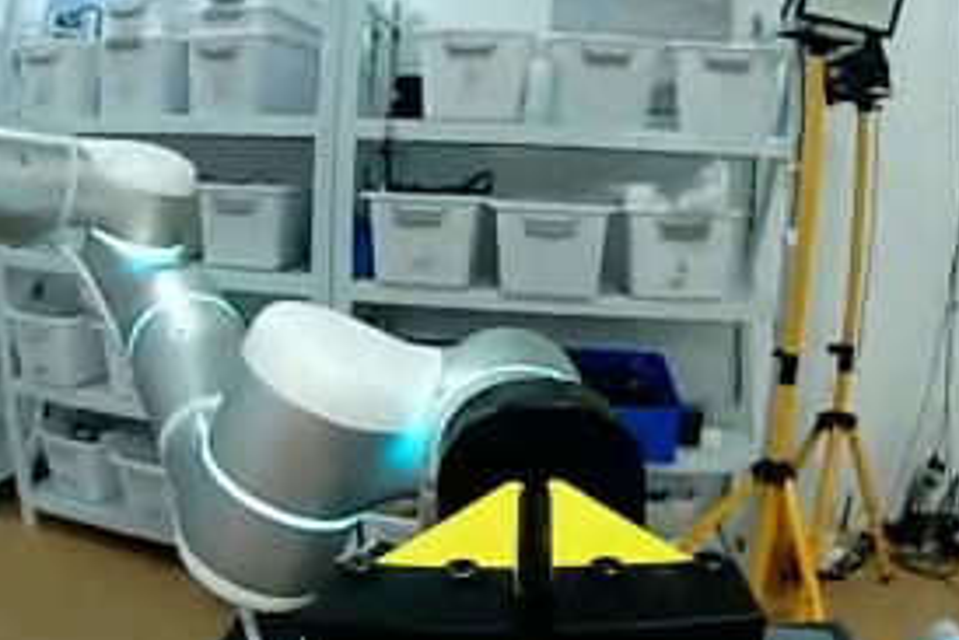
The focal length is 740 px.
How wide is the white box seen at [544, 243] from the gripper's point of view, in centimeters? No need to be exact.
25 cm
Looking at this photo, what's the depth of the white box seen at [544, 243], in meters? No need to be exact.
1.75 m
